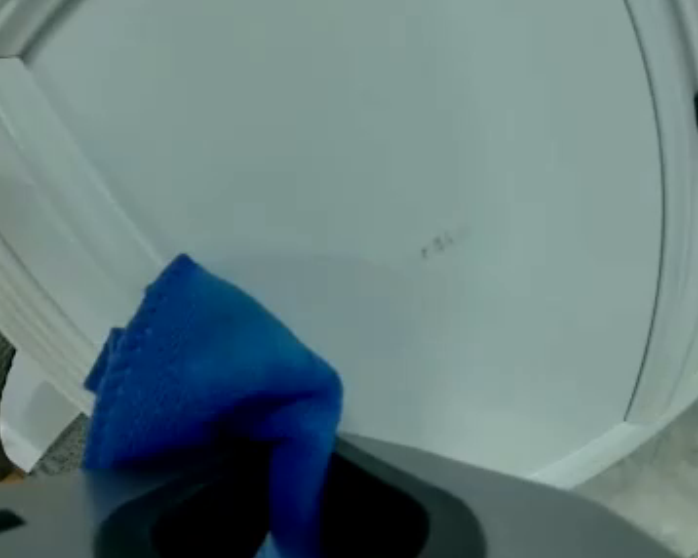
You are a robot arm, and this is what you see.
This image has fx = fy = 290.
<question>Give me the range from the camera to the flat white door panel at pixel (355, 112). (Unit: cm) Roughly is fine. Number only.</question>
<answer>8</answer>
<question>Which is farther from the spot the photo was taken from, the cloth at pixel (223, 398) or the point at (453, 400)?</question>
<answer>point at (453, 400)</answer>
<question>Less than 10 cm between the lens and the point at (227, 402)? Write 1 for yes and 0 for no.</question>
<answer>1</answer>
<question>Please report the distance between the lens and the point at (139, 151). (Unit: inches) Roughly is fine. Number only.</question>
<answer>3</answer>
